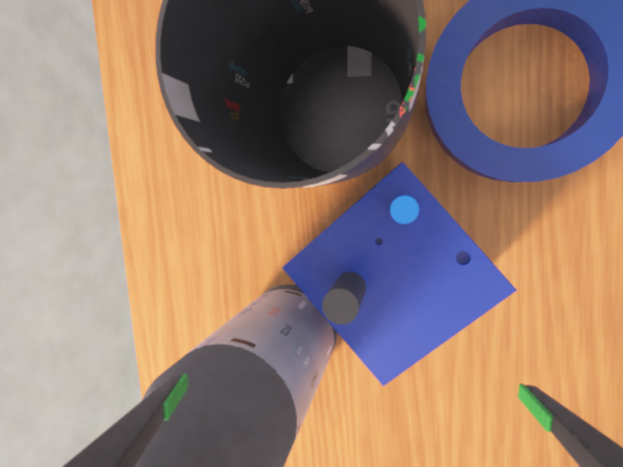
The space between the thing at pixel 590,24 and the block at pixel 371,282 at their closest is 1.0 inches.
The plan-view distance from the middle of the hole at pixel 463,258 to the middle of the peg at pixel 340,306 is 2.4 inches.
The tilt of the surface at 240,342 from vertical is 0 degrees.
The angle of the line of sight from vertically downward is 15 degrees.
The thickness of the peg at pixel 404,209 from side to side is 0.6 inches.
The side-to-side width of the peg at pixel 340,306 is 0.7 inches.
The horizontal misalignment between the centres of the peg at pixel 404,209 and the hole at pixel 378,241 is 0.9 inches.
